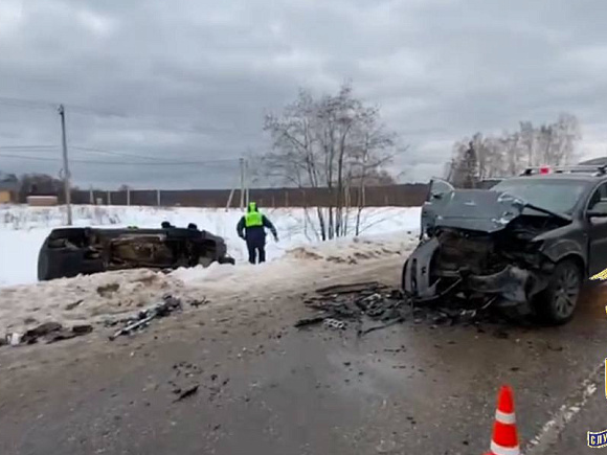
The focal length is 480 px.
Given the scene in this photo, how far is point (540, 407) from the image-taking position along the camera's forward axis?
3371 millimetres

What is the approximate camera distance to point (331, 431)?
3.18 m

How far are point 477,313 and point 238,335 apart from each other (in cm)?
289

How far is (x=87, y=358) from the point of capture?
4.77 metres

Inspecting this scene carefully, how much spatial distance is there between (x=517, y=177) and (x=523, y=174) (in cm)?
65

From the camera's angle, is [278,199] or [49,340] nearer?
[49,340]

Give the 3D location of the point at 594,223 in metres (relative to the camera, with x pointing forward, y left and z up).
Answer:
(5.64, -3.57, 0.05)

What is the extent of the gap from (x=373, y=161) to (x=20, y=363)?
456 inches

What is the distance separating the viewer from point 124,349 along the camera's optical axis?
497 cm

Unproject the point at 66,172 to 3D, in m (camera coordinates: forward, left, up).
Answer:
(24.51, 11.65, 2.73)

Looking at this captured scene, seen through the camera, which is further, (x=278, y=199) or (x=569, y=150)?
(x=569, y=150)

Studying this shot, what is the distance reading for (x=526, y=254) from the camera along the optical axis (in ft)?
16.7

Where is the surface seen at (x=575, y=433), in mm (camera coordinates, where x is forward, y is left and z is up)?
(2988, -1764, -1340)

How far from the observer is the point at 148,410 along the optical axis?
11.9 feet

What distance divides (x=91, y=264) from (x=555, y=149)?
49.4m

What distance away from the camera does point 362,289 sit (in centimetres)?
737

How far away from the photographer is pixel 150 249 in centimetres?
924

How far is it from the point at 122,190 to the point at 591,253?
51038 millimetres

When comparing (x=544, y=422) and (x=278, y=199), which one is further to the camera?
(x=278, y=199)

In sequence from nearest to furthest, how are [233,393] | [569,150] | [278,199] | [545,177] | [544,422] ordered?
[544,422] < [233,393] < [545,177] < [278,199] < [569,150]

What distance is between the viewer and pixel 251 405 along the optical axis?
3631mm

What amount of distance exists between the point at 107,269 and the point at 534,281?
681 cm

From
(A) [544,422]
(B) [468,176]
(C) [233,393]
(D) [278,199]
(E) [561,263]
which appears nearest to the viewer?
(A) [544,422]
